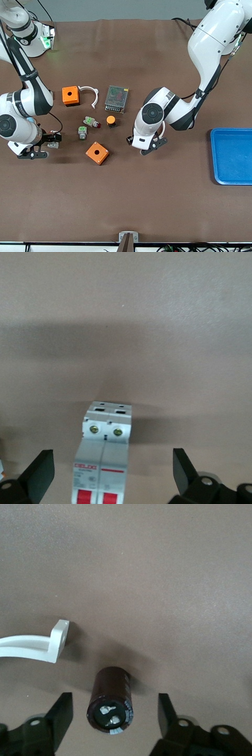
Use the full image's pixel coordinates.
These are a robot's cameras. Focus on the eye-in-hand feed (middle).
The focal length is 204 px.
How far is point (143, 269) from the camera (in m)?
0.160
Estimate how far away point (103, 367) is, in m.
0.184
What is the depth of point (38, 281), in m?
0.166
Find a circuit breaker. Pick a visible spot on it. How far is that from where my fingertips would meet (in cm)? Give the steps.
Where the fingertips would meet: at (113, 452), depth ≈ 16.4 cm
Circuit breaker: at (103, 456), depth ≈ 14.6 cm
Forward = object depth - fingertip depth = 14.6 - 16.4 = -1.8 cm
Right of the fingertips ≈ -0.6 cm
Down from the fingertips ≈ -0.3 cm
Distance = √(forward² + right² + down²) = √((-1.8)² + (-0.6)² + (-0.3)²) = 1.9 cm
